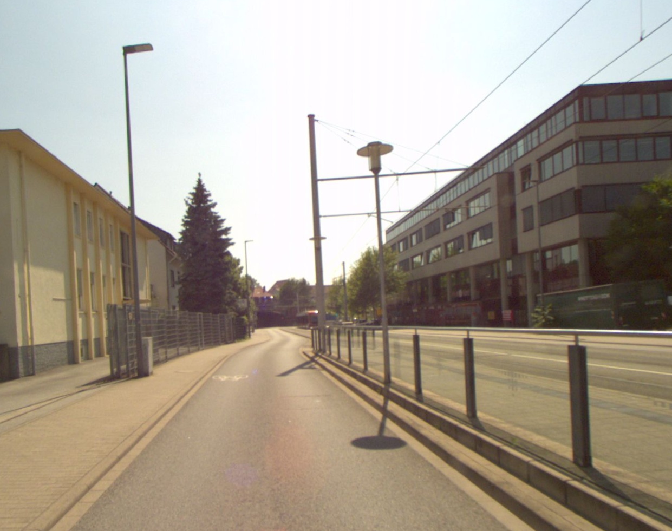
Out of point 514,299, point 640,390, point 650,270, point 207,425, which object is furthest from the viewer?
point 514,299

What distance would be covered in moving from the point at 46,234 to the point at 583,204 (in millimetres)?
36192

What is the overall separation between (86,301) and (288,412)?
1462 centimetres

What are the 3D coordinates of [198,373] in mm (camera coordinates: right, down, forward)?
(-4374, 3378, 14846)

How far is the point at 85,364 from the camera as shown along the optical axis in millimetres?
18265

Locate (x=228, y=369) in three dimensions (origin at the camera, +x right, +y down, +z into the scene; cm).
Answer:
(-374, 356, 1634)

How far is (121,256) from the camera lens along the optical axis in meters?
24.8

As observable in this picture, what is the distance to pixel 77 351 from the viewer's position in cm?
1776

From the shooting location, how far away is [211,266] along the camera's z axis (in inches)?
1413

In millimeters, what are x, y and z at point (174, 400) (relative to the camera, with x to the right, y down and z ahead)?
(-3384, 2784, 9630)

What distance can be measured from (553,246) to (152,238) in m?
32.1

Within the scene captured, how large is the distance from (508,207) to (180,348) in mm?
39839

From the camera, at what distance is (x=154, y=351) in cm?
1584

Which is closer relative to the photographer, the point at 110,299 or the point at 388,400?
the point at 388,400

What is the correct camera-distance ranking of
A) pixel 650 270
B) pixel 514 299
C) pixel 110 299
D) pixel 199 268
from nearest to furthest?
pixel 110 299
pixel 650 270
pixel 199 268
pixel 514 299

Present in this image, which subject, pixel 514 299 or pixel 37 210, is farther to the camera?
pixel 514 299

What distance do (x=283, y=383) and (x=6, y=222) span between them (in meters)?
9.65

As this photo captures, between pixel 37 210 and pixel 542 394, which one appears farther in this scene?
pixel 37 210

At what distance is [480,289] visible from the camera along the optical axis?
58.9 metres

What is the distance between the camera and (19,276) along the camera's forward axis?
14.0 m

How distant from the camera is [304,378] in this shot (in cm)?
1333

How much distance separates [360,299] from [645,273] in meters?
46.5

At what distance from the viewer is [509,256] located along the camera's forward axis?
51.4 m
